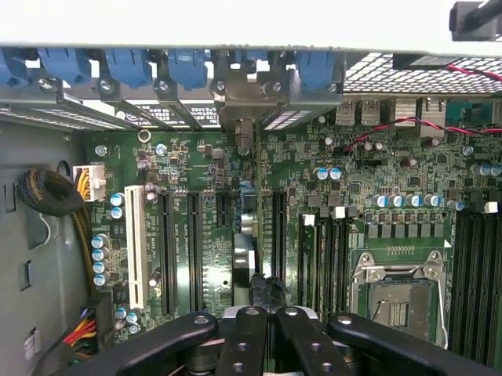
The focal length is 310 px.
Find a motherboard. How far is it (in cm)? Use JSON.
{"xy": [314, 209], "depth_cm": 22.9}
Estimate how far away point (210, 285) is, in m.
0.23
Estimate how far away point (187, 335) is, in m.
0.09
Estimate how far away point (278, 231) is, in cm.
22.5
